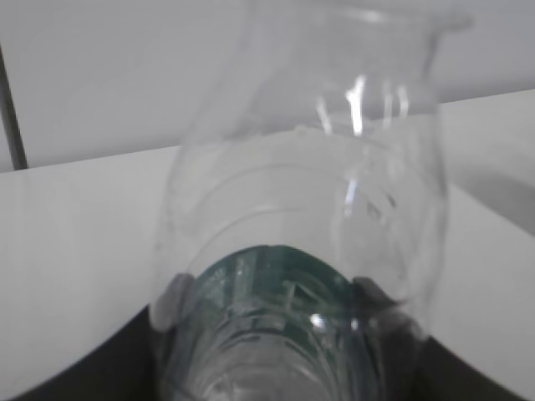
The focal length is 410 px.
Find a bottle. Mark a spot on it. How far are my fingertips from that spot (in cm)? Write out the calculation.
Where the fingertips would meet: pixel (275, 294), depth: about 12.0 cm
Bottle: pixel (299, 246), depth: about 24.9 cm
Forward = object depth - fingertip depth = 24.9 - 12.0 = 12.9 cm
Right of the fingertips: about 1.7 cm
Down from the fingertips: about 0.4 cm
Straight-line distance = sqrt(forward^2 + right^2 + down^2) = sqrt(12.9^2 + 1.7^2 + 0.4^2) = 13.0 cm
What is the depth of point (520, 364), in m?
0.194
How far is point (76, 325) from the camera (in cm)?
18.7
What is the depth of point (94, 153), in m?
0.312
